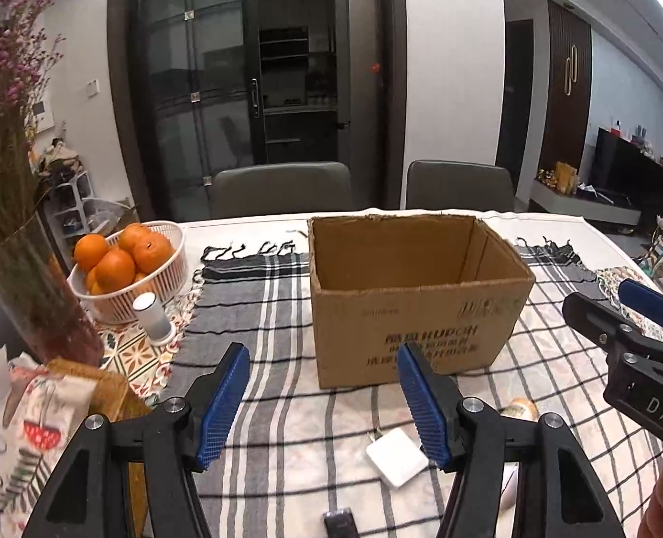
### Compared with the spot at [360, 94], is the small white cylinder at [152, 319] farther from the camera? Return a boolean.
false

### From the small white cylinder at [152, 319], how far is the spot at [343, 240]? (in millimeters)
~287 mm

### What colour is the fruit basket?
The fruit basket is white.

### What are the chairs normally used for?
They are normally used for sitting on.

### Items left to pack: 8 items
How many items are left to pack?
There are 8 items left to pack.

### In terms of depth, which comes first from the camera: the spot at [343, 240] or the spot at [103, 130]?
the spot at [343, 240]

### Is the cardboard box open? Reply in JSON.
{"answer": "yes"}

